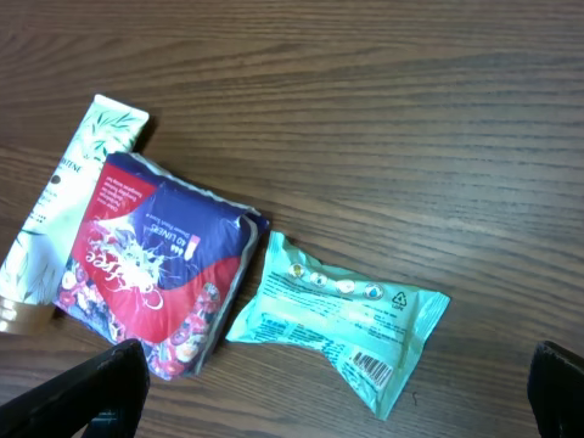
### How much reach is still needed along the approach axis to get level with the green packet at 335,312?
Roughly 0.133 metres.

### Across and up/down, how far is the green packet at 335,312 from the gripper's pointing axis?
0.001 metres to the left, 0.089 metres down.

